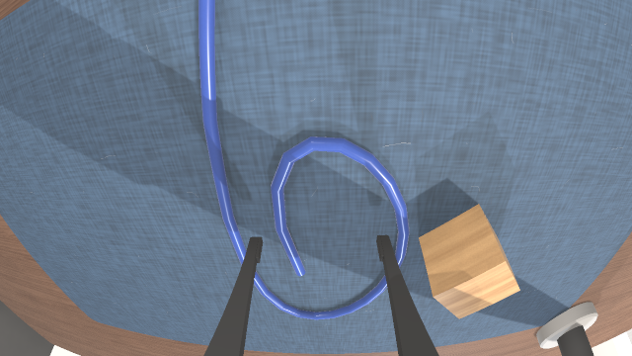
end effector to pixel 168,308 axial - 2.0 cm.
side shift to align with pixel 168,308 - Left: 14.1 cm.
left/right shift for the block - Right: 7.5 cm.
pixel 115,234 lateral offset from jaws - Left: 14.8 cm.
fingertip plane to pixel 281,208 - 0.7 cm.
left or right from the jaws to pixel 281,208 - Left.
